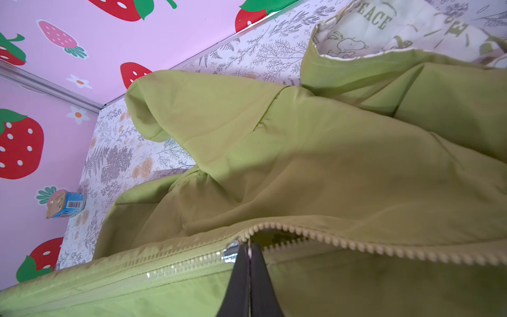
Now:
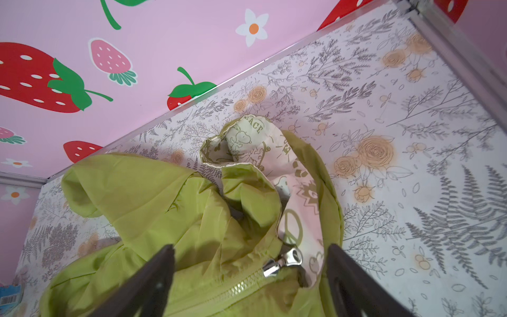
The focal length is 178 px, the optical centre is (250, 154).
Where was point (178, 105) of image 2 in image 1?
[248, 24]
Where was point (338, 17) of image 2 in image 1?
out of view
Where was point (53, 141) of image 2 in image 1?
[112, 59]
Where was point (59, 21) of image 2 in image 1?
out of view
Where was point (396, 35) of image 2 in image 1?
out of view
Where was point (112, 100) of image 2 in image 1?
[175, 7]
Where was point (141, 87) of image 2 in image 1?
out of view
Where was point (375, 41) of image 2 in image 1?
out of view
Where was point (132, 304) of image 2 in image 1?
on the gripper
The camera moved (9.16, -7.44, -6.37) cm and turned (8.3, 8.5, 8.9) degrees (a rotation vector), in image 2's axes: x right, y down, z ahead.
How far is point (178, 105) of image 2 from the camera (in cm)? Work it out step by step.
Match in image 1: (248, 24)
Lens distortion: small, but non-square pixels can throw off triangulation
Estimated depth ≈ 47.1 cm
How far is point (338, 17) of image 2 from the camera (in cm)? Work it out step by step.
Match in image 1: out of view, so can't triangulate
Estimated depth ≈ 33.7 cm
